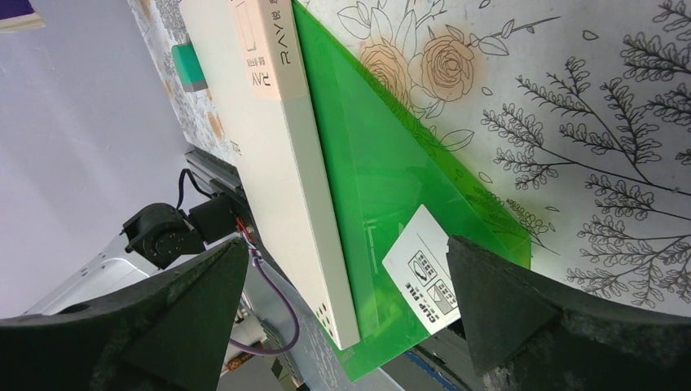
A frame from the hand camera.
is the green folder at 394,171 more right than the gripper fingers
Yes.
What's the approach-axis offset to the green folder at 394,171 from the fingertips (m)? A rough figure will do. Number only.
0.05
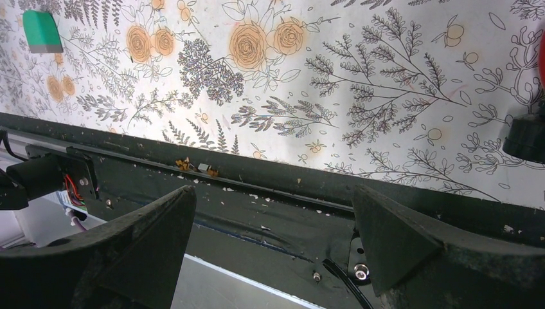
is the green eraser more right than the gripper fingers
No.
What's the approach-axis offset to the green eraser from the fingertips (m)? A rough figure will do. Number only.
0.28
